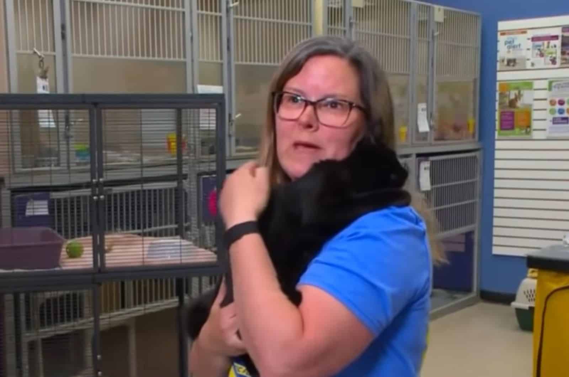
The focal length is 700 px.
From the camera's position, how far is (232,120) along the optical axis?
9.59 feet

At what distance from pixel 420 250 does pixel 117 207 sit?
141cm

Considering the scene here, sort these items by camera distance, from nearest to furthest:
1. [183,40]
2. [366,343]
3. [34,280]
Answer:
[366,343], [34,280], [183,40]

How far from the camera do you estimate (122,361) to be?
248 centimetres

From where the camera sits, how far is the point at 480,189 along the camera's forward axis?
4688 millimetres

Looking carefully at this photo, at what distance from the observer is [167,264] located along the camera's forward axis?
7.01 ft

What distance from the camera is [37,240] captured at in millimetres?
2070

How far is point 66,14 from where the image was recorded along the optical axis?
2312 mm

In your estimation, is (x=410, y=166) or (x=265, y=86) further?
(x=410, y=166)

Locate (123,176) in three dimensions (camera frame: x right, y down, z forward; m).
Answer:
(-0.52, -0.04, 2.25)

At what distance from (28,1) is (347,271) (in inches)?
69.3

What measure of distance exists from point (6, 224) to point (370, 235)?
59.1 inches

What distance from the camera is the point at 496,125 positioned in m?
4.63

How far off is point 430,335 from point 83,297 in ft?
7.49

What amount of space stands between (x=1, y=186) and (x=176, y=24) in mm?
950

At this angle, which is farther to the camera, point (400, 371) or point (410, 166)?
point (410, 166)

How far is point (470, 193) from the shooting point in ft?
15.1

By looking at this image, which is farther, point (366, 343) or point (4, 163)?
point (4, 163)

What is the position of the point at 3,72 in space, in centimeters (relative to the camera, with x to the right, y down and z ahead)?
(-88, -36, 217)

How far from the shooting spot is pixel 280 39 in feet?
10.2

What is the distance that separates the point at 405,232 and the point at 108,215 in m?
1.39

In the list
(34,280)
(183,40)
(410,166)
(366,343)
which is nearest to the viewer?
(366,343)

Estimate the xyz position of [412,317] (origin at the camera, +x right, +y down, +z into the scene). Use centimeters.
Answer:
(18, 19, 100)
